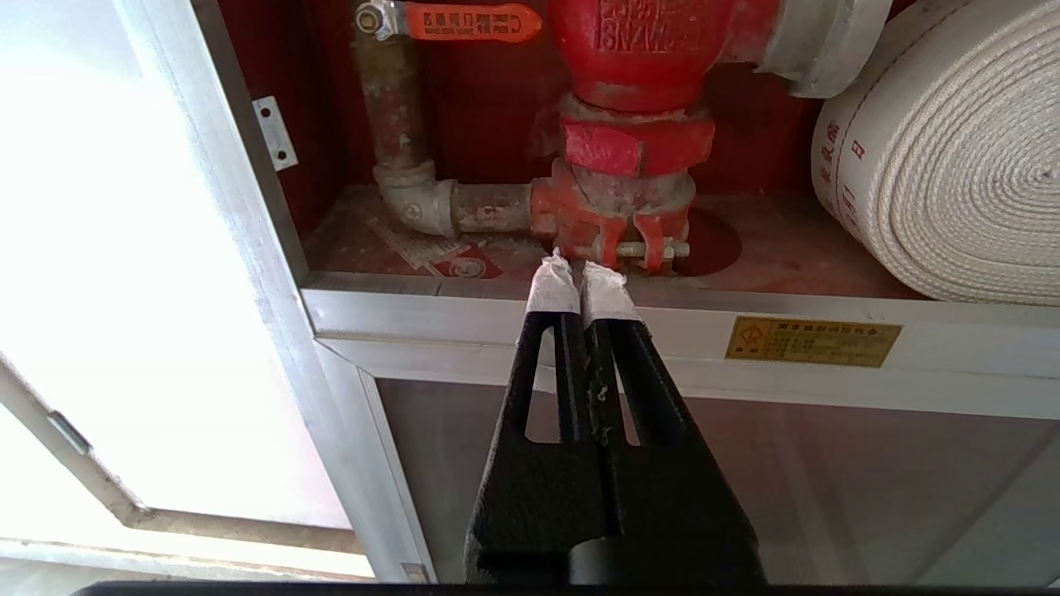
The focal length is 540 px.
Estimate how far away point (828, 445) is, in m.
0.369
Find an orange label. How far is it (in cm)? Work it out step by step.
Location: (811, 341)
Endpoints: (730, 336), (893, 346)
Apparent size = sqrt((893 - 730)^2 + (346 - 336)^2) = 163 px
Actual size: about 9.2 cm
Depth = focal length * actual size / apparent size = 540 * 9.2 / 163 = 30.5 cm
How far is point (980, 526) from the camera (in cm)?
40.1
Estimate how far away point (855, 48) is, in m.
0.252
